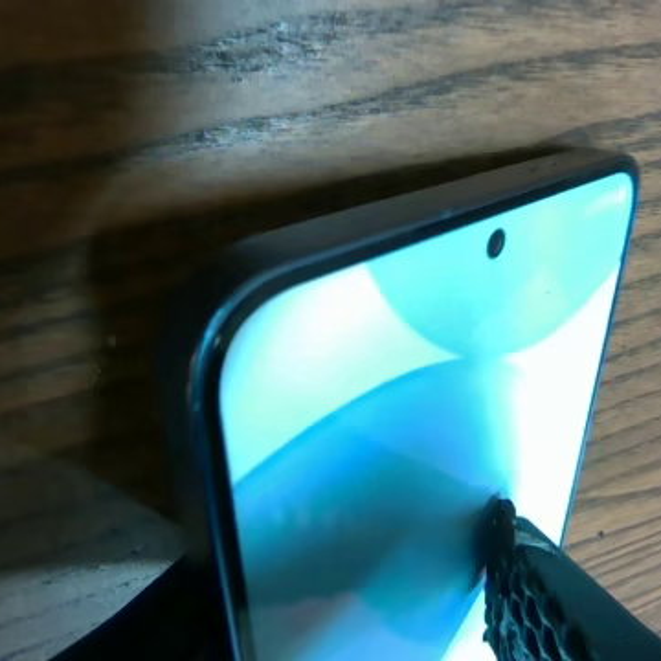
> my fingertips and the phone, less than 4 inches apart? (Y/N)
Y.
